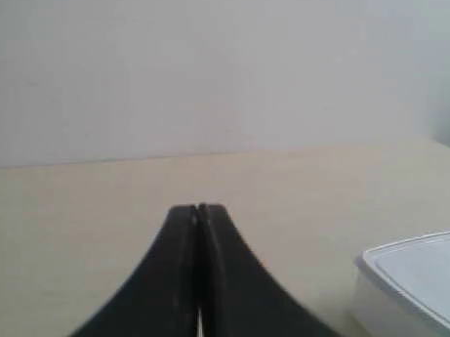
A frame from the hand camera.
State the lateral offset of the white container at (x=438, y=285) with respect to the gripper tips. right 218 millimetres
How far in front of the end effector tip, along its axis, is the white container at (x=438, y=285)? about 251 millimetres
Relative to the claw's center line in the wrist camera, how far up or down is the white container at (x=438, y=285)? down 225 millimetres
